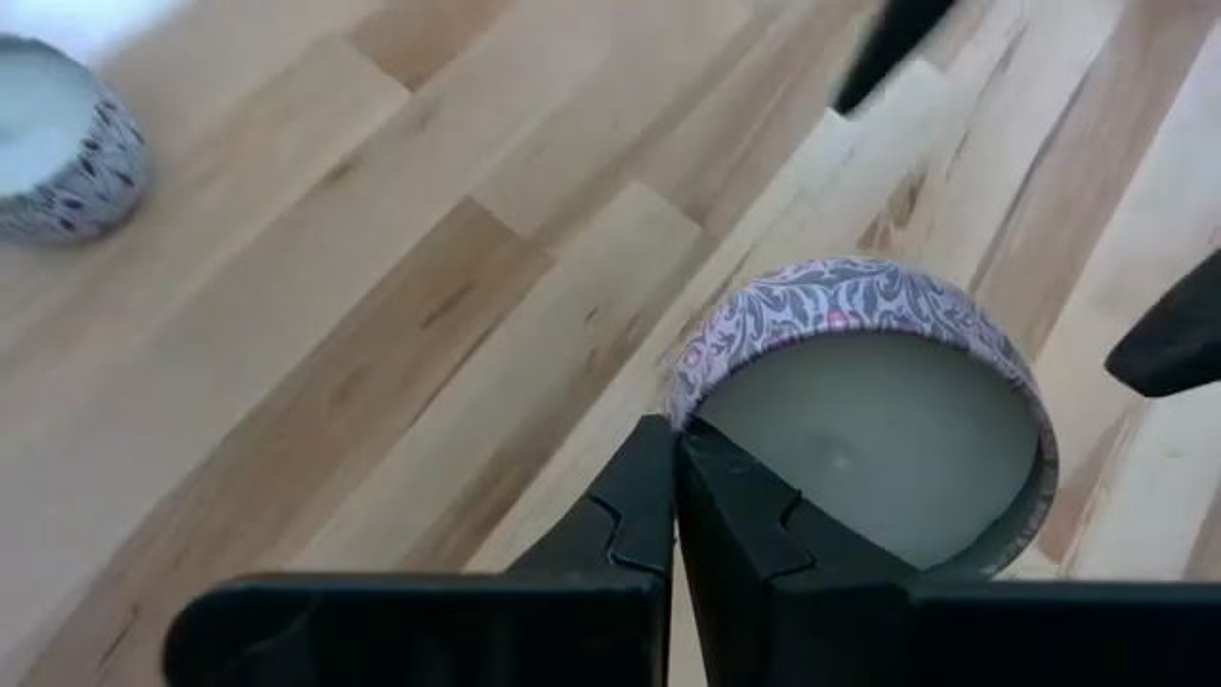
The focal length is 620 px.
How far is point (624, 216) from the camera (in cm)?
24.4
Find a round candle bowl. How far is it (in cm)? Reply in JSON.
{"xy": [849, 371], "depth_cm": 10.4}
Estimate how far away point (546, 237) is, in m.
0.236
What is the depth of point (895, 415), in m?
0.106
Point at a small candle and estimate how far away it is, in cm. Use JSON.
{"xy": [884, 420], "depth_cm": 10.7}
